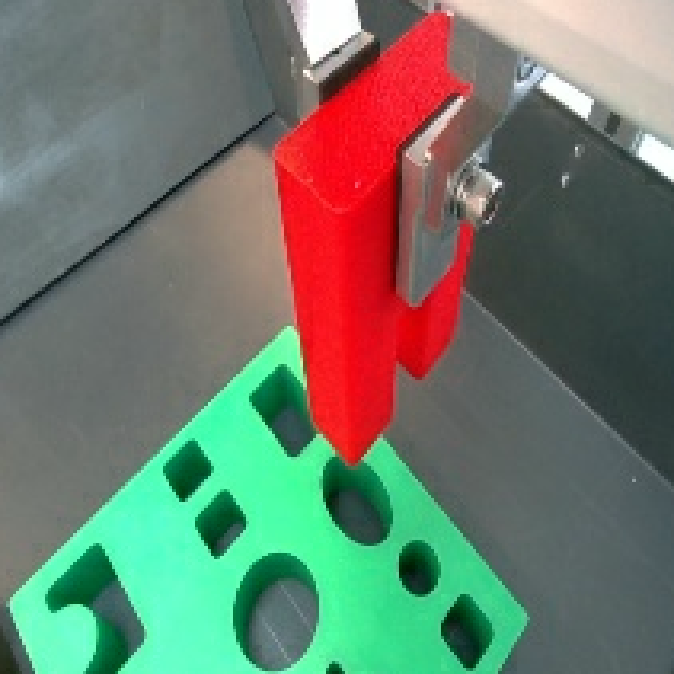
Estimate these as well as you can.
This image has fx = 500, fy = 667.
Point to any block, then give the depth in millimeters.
(x=276, y=586), 357 mm
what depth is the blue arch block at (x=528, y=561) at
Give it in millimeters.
Not found.
